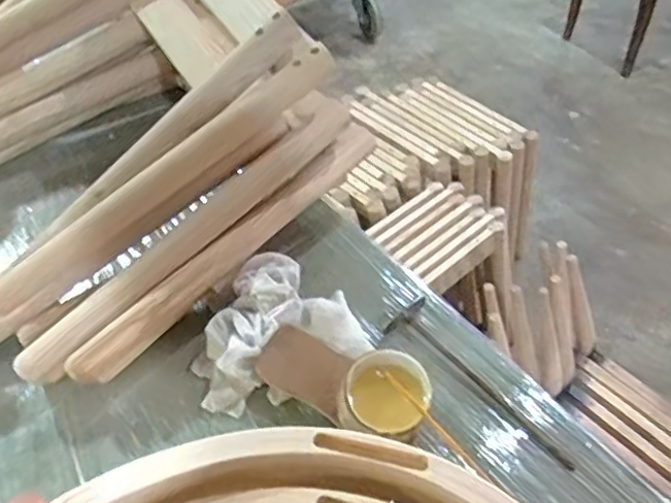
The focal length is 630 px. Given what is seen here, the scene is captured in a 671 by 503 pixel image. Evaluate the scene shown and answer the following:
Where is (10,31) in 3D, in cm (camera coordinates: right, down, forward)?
(-41.7, -28.4, 85.3)

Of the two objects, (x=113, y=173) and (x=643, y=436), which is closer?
(x=113, y=173)

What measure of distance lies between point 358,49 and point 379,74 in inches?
10.25

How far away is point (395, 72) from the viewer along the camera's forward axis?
2520mm

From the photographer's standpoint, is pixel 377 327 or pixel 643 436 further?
pixel 643 436

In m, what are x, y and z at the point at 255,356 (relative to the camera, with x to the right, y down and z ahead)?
(-0.078, 0.102, 0.625)

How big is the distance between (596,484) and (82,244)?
1.814ft

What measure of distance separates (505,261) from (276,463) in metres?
1.047

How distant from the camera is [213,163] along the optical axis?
69.5 centimetres

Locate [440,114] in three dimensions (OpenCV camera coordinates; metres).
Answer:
(0.266, -0.345, 1.580)

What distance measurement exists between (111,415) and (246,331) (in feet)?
0.495

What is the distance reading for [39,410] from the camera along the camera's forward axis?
637mm

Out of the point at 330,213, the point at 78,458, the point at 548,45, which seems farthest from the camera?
the point at 548,45

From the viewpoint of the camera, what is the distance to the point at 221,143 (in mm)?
683

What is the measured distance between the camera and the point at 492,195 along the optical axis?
61.06 inches

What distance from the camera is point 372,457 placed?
1.549 feet

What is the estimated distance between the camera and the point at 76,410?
63.4cm

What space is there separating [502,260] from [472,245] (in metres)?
0.109

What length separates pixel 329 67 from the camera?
2.240ft

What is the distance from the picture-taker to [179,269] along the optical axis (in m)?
0.684

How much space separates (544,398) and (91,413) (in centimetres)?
44.4

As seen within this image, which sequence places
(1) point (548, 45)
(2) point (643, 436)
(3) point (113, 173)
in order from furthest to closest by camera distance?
(1) point (548, 45) > (2) point (643, 436) > (3) point (113, 173)

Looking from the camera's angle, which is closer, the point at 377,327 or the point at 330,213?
the point at 377,327
